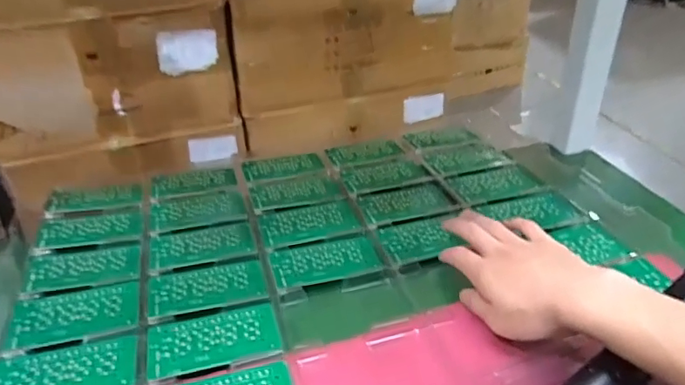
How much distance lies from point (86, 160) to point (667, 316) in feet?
3.397

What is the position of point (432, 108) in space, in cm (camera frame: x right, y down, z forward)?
(22.4, -20.9, 129.3)

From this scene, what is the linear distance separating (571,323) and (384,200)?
28.9 centimetres

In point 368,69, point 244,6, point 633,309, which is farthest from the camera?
point 368,69

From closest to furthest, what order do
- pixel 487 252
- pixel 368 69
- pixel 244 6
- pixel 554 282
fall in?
pixel 554 282, pixel 487 252, pixel 244 6, pixel 368 69

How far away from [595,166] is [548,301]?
364mm

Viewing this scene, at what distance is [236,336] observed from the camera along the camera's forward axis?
0.443 meters

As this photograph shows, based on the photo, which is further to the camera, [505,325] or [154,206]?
[154,206]

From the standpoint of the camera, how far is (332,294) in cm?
49.7

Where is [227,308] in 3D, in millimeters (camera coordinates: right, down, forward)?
(-105, 106, 475)

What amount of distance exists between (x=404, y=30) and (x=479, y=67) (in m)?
1.673

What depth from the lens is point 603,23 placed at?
0.611 m

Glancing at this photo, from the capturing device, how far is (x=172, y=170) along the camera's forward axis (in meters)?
1.108

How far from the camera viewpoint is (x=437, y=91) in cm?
125.8

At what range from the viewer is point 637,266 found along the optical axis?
48.7cm

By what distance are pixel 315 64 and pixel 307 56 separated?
28 mm

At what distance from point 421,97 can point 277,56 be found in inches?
15.02

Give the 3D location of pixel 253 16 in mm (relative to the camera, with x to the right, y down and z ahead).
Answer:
(-177, -350, 1033)

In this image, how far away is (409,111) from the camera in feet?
4.247

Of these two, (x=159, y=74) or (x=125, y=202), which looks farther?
(x=159, y=74)

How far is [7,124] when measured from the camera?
96.4 cm

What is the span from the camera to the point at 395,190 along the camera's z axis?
0.633 meters

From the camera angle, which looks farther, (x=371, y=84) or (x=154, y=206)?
(x=371, y=84)
